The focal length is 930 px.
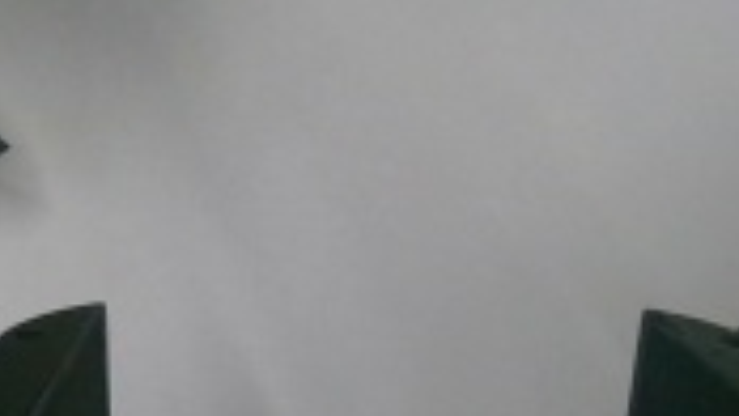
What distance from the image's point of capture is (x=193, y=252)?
190 mm

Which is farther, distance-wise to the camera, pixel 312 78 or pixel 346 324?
pixel 312 78

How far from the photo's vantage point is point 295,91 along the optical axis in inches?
8.55

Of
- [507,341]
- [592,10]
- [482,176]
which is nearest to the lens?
[507,341]

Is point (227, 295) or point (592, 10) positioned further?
point (592, 10)

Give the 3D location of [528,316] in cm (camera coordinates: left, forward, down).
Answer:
(-3.1, 18.5, 2.2)

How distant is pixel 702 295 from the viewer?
189 millimetres

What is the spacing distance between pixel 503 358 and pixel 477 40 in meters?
0.084

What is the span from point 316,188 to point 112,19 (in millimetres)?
74

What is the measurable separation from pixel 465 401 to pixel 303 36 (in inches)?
3.96

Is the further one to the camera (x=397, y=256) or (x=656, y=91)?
(x=656, y=91)

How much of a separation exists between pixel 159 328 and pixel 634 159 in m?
0.108

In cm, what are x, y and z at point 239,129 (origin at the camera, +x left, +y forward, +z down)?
(3.0, 21.0, -1.7)

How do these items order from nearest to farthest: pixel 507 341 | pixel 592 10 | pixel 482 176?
pixel 507 341
pixel 482 176
pixel 592 10

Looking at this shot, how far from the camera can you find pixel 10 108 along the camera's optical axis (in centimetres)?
21.2

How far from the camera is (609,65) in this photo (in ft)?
0.736

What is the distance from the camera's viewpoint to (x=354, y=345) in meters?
0.179

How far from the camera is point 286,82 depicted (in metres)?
0.219

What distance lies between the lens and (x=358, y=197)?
20.0cm

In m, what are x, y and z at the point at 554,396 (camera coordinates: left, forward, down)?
(-0.034, 0.175, 0.036)

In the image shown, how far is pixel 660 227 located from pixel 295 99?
0.277 ft

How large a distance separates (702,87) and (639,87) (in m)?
0.014

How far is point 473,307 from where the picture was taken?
0.185 metres
